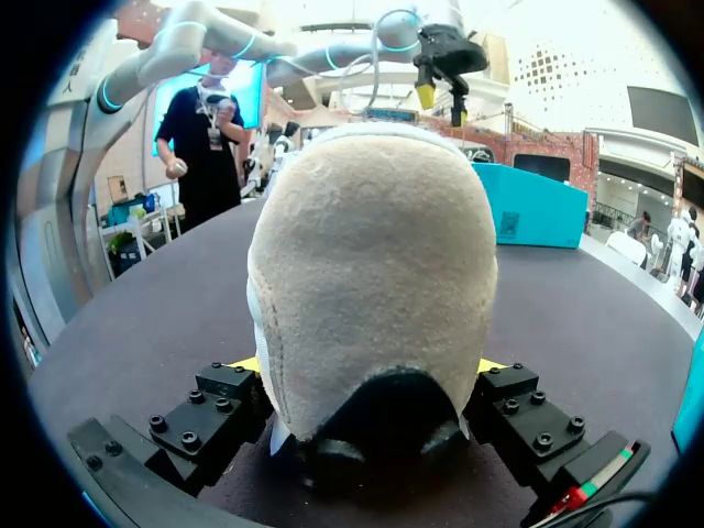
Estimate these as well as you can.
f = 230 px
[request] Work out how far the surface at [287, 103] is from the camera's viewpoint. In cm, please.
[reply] 475.2 cm
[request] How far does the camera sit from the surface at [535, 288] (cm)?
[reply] 22.4 cm
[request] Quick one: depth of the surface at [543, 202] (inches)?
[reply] 13.2 in
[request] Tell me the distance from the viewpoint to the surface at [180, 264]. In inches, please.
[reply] 10.4 in
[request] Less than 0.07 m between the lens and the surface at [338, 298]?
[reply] yes
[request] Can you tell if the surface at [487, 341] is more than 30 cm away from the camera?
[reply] no
